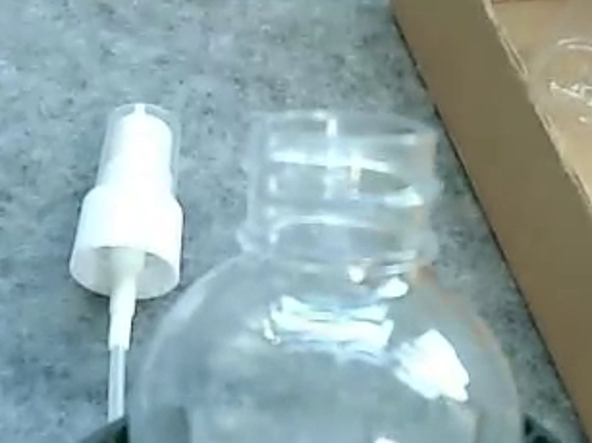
Prompt: For this image, determine the depth of the spot at pixel x=26, y=272. Measure in cm.
Response: 18.8cm or so.

Prompt: Next: the spot at pixel x=511, y=440 or the spot at pixel x=33, y=178, which is closer to the camera?
Response: The closer one is the spot at pixel x=511, y=440.

Prompt: Tell me the depth offset from the spot at pixel x=145, y=120 to the spot at pixel x=203, y=79. Measure in cm.
Response: Roughly 3.2cm farther from the camera.

Prompt: How far does the camera sit from the spot at pixel x=457, y=66 in cm?
Response: It's 22.1cm away.

Prompt: what is distance of the spot at pixel x=16, y=207 to the camera
Measure in cm.
Response: The camera is 19.7cm from the spot at pixel x=16, y=207.

Prompt: Give the 3D distance separating the spot at pixel x=457, y=66 and the spot at pixel x=26, y=272. Measure in cm.
Response: roughly 11.6cm

Prompt: Tell me the distance between the spot at pixel x=511, y=440 and the spot at pixel x=145, y=120. Measure in cm.
Response: 11.7cm or so.

